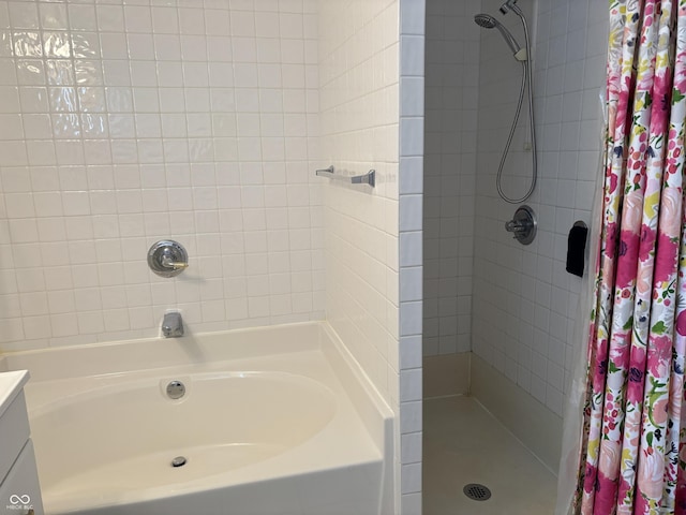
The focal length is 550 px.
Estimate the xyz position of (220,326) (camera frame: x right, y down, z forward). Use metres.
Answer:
(-0.51, 0.29, 2.29)

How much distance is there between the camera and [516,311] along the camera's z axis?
245cm

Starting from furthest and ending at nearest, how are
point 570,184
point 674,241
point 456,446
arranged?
point 456,446
point 570,184
point 674,241

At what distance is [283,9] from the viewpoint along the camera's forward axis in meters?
2.10

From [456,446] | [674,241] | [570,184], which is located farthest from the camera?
[456,446]

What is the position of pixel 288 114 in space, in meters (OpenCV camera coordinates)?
(-0.22, -0.57, 2.18)

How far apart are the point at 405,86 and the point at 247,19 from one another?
1.03 m

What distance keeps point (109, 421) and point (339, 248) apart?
1095mm

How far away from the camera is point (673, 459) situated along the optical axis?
4.79ft

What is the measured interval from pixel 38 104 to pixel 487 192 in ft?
6.26

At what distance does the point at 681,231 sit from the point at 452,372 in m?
1.67

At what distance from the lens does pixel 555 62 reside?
206 cm

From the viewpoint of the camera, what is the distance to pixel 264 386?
219cm

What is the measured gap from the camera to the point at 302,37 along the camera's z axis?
2143mm

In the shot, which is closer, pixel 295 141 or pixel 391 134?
pixel 391 134

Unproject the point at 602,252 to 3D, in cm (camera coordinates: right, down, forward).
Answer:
(72, -1, 152)

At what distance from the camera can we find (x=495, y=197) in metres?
2.55

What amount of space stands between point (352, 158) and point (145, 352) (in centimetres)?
118

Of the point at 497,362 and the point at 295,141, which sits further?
the point at 497,362

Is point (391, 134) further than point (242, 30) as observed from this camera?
No

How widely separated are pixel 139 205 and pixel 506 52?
5.45 feet

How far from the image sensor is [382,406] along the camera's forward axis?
160 centimetres

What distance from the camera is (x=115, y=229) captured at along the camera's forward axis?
2.11 metres
